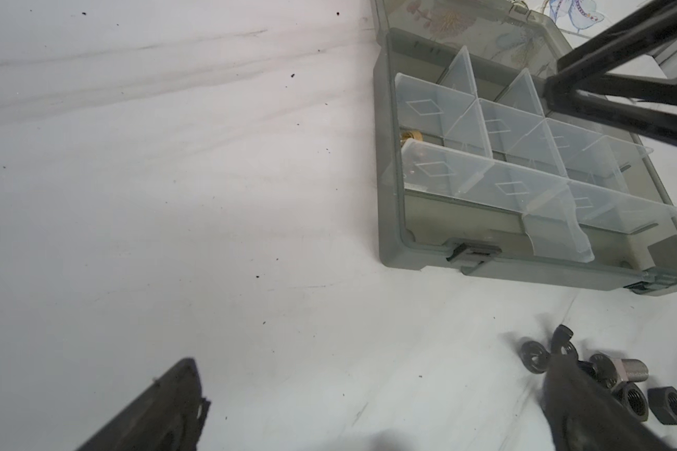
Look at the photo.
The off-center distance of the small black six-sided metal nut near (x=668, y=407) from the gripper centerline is 220 millimeters right.
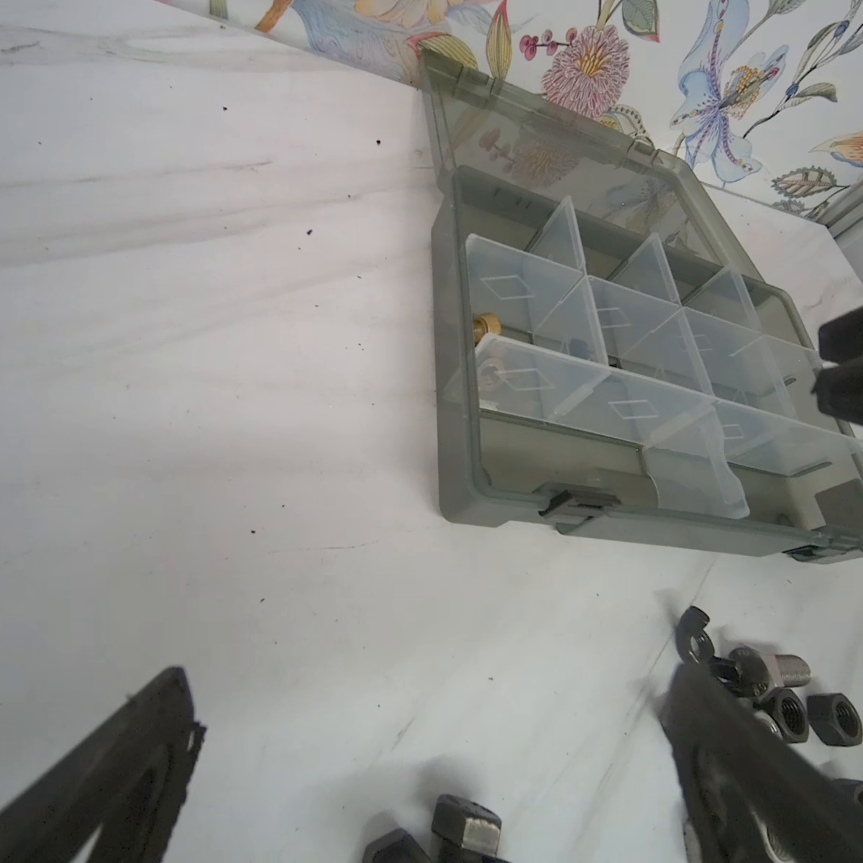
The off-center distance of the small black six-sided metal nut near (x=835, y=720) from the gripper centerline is 214 millimeters right.
